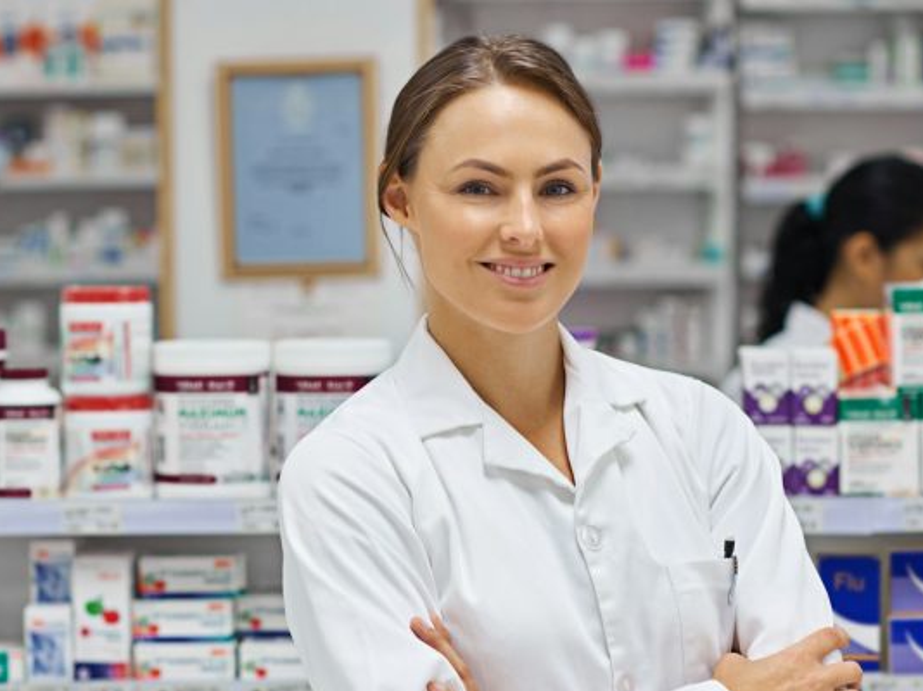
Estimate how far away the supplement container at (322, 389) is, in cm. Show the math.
Edges: (277, 340), (277, 472)
True size ≈ 21.3 cm
Size in pixels = 472 − 340 = 132 px
Focal length ≈ 1640 px
Distance from the camera = focal length × true size ÷ size in pixels = 1640 × 21.3 ÷ 132 = 264.6 cm
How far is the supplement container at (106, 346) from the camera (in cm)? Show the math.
Edges: (107, 285), (107, 394)
True size ≈ 17.9 cm
Size in pixels = 394 − 285 = 109 px
Distance from the camera = focal length × true size ÷ size in pixels = 1640 × 17.9 ÷ 109 = 269.3 cm
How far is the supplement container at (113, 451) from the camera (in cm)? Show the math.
Edges: (108, 395), (109, 494)
True size ≈ 16.3 cm
Size in pixels = √((109 − 108)² + (494 − 395)²) = 99 px
Distance from the camera = focal length × true size ÷ size in pixels = 1640 × 16.3 ÷ 99 = 270.0 cm
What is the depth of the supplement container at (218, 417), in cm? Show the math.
Edges: (211, 339), (211, 494)
True size ≈ 25.1 cm
Size in pixels = 494 − 339 = 155 px
Distance from the camera = focal length × true size ÷ size in pixels = 1640 × 25.1 ÷ 155 = 265.6 cm
